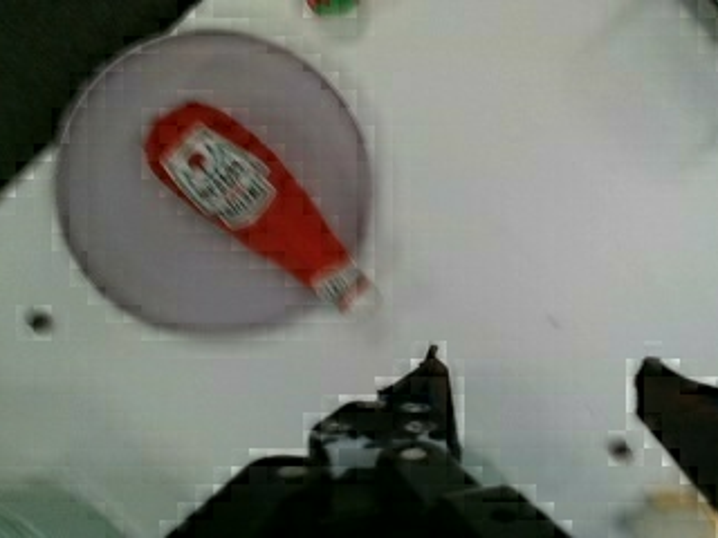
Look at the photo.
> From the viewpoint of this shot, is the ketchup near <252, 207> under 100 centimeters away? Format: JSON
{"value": true}
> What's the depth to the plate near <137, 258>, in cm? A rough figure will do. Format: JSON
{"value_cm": 54}
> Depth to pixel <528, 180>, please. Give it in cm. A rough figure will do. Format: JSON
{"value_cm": 55}
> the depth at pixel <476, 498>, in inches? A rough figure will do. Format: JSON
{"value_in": 4}
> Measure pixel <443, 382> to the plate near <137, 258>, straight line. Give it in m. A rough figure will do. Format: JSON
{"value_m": 0.44}
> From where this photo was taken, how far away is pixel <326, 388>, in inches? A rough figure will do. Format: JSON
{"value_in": 22}
